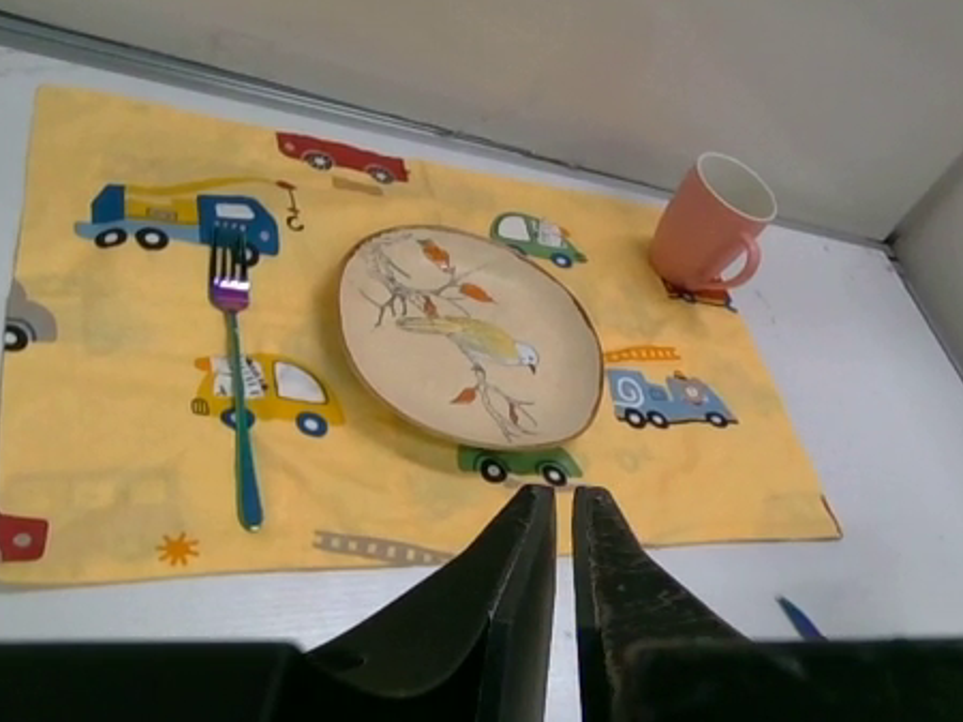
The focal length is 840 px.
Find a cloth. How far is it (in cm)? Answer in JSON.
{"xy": [112, 438], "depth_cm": 43.7}
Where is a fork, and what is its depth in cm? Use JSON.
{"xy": [227, 288], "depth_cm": 52.7}
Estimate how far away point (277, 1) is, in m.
0.63
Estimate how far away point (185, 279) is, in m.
0.52
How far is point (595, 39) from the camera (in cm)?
73.4
